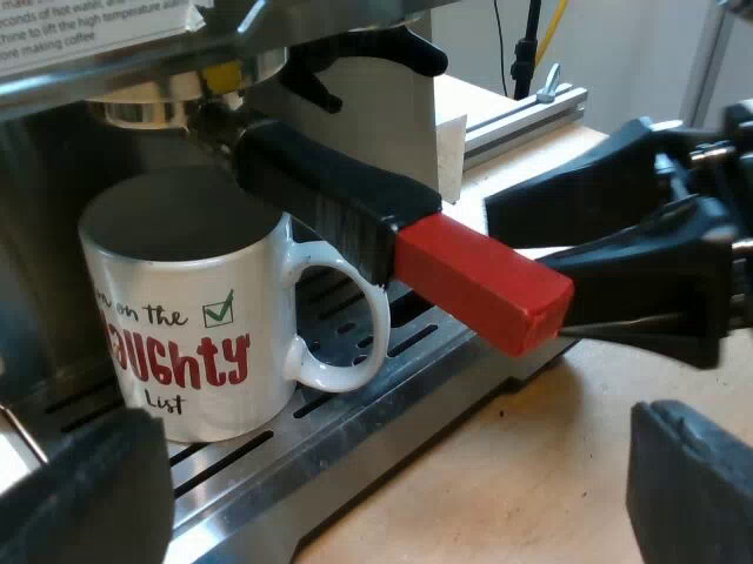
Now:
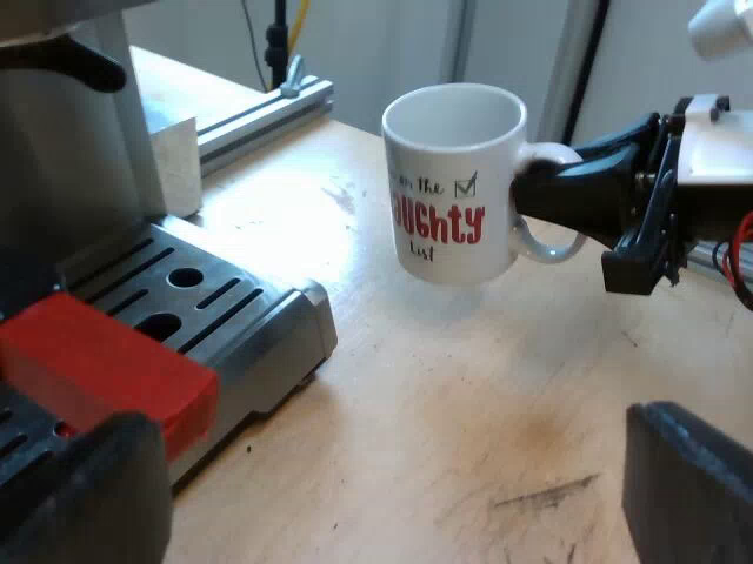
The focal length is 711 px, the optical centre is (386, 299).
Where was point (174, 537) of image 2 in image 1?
[436, 475]
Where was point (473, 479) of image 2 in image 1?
hidden
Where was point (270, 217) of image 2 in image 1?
hidden
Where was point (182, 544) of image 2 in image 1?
[444, 482]
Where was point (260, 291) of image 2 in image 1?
hidden
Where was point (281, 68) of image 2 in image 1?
[525, 81]
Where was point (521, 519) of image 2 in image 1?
out of view
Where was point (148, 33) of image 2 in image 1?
hidden
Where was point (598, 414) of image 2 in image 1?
out of view
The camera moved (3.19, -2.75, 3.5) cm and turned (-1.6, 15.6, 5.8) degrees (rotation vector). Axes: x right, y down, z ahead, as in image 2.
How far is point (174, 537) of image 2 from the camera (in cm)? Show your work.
Match in image 1: (436, 475)
Lens distortion: small
Corrected for the turn = (436, 475) rotated by (1.6, -15.6, -5.8) degrees = (258, 460)
Shift in x = 258 - 174 = 84 px
Pixels from centre = 258 - 386 = -128 px
Depth = (focal length * move right - pixels from centre * move ahead) / shift = (711 * 3.19 - (-128) * 3.5) / 84 = (2268.09 - (-448)) / 84 = 2716.09 / 84 = 32.3 cm
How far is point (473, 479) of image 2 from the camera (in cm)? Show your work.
Match in image 1: hidden, so can't triangulate
Depth by eye ~ 37.9 cm
